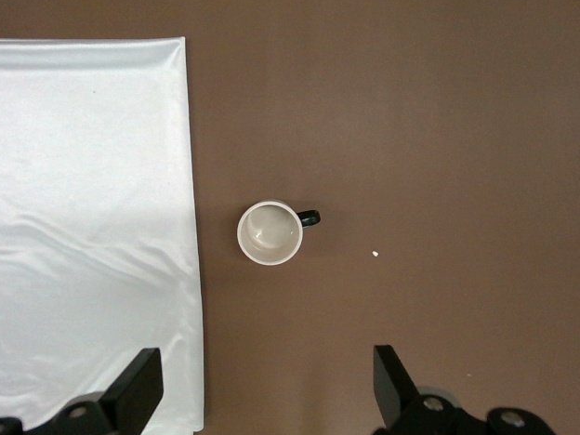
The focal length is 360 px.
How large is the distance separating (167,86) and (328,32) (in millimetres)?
266

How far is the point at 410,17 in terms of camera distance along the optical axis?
21.94 inches

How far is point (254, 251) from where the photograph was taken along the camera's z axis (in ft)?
1.83

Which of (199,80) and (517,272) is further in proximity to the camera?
(517,272)

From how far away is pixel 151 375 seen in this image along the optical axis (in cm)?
13.9

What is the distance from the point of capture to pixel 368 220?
60.2 centimetres

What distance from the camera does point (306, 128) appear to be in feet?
1.90

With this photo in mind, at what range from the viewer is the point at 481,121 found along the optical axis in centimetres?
58.2

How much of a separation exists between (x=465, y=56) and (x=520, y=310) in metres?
0.45

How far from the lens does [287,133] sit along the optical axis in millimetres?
580

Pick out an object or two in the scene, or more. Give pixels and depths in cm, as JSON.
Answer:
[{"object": "white mug", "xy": [270, 233], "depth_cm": 59.9}]

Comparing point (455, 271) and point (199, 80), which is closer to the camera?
point (199, 80)

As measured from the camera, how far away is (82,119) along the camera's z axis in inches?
22.50

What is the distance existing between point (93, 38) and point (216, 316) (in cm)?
48.6

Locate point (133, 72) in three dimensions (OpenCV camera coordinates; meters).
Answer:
(-0.245, -0.226, 0.562)

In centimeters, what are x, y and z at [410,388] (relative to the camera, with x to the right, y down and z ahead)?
(3.9, 5.5, 11.4)

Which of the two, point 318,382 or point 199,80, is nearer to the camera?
point 199,80

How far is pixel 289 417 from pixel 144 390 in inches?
23.78
